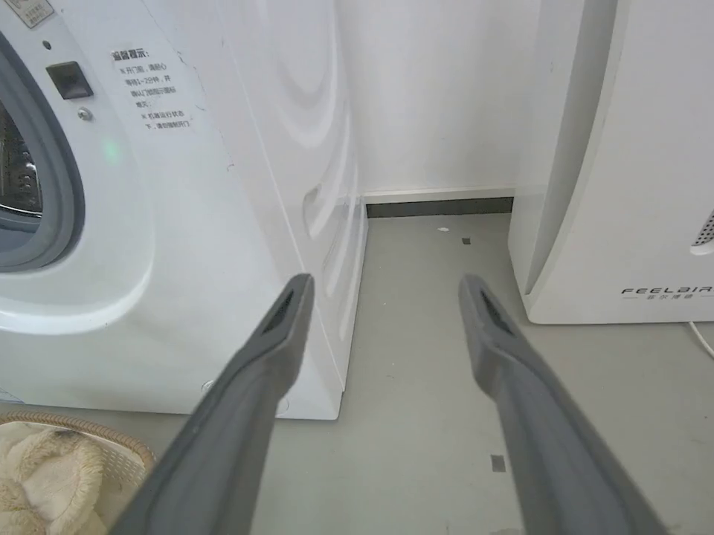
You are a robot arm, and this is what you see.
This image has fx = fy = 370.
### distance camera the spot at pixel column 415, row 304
about 0.684 m

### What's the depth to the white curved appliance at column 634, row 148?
about 0.349 m

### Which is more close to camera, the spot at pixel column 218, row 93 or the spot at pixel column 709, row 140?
the spot at pixel column 218, row 93

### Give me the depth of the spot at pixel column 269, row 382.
about 0.079 m

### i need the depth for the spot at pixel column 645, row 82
about 0.306 m

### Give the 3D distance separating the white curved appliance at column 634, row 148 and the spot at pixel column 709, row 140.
about 0.072 m

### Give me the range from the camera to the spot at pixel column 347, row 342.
about 0.591 m

